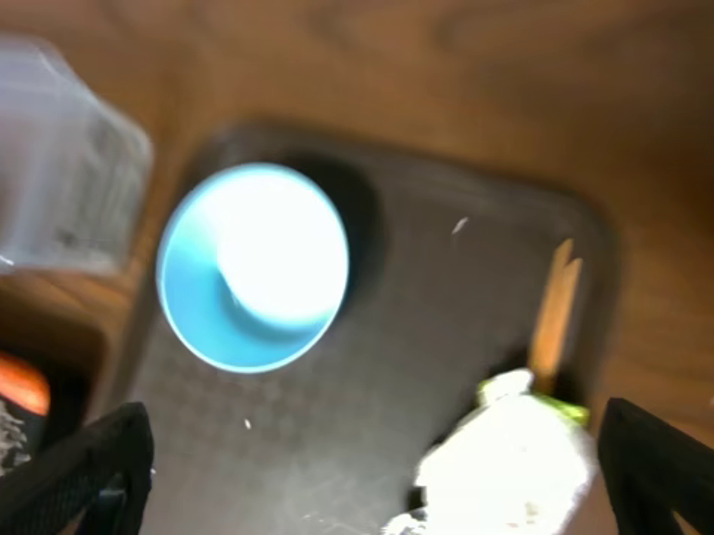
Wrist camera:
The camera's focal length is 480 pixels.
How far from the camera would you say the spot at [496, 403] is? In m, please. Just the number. 0.262
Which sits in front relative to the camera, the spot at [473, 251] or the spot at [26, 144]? spot at [473, 251]
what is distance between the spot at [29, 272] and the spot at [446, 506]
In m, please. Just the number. 0.354
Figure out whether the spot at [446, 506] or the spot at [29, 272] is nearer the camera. spot at [446, 506]
